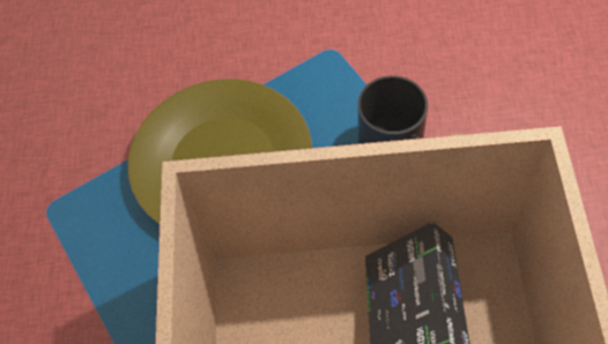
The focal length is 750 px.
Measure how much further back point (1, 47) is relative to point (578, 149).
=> 14.2 centimeters.
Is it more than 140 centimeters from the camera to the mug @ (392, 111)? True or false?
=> False.
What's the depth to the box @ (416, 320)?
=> 74.9 centimeters.
